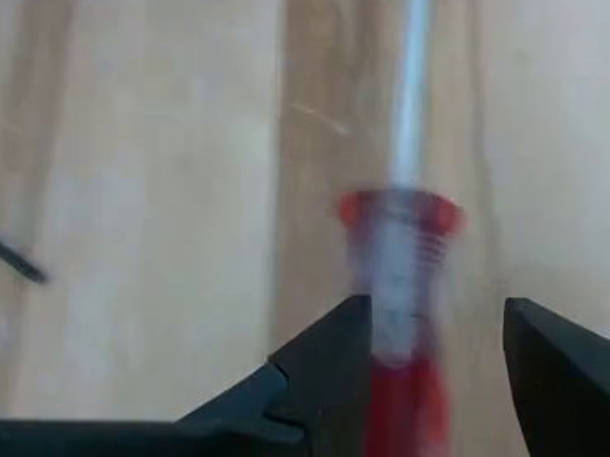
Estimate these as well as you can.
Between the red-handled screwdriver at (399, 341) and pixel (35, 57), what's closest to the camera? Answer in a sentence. The nearer one is the red-handled screwdriver at (399, 341).
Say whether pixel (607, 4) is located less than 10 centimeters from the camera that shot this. No.
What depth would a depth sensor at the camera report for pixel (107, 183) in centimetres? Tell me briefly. 16.7 centimeters.
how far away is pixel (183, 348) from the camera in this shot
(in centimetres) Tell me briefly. Maybe 14.9 centimeters.
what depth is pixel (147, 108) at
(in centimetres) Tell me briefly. Around 17.0 centimeters.
